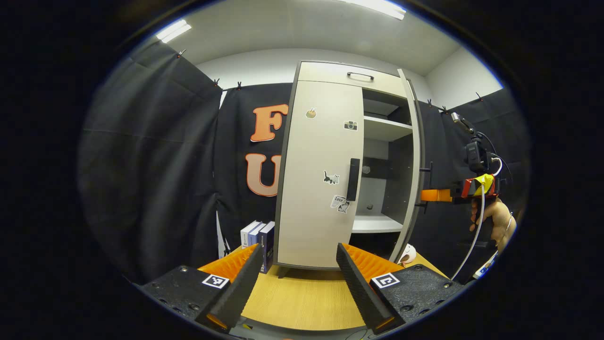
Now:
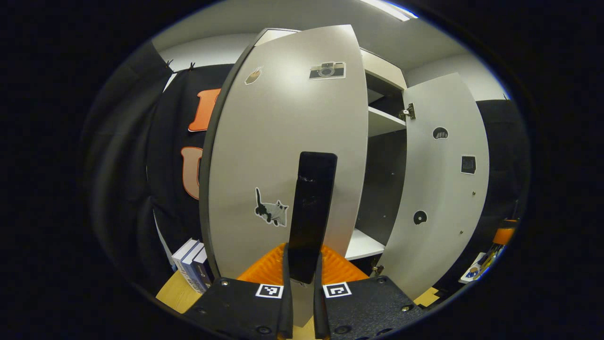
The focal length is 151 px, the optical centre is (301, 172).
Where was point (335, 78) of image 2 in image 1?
[350, 128]
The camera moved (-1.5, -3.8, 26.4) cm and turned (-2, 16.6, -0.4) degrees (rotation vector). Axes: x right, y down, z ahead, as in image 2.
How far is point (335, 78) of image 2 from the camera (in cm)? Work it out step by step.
In image 1: (350, 128)
Lens distortion: too large to triangulate
Depth ≈ 12.2 cm
